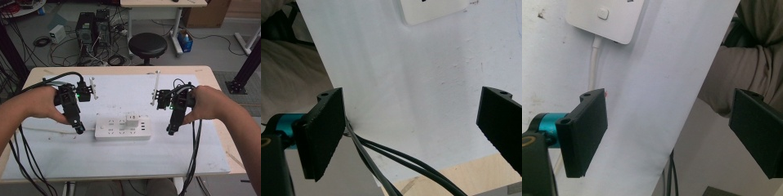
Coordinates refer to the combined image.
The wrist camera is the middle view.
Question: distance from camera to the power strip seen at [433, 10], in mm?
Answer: Approximately 226 millimeters.

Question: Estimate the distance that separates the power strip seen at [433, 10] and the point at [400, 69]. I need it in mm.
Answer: They're about 95 millimeters apart.

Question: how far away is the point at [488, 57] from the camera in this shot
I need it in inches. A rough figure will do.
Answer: Its depth is about 11 inches.

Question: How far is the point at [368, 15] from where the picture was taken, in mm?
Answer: I'd estimate 252 millimeters.

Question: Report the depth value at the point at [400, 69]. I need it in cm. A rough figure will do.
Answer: Around 28 centimeters.

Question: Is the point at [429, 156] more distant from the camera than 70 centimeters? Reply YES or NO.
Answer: NO

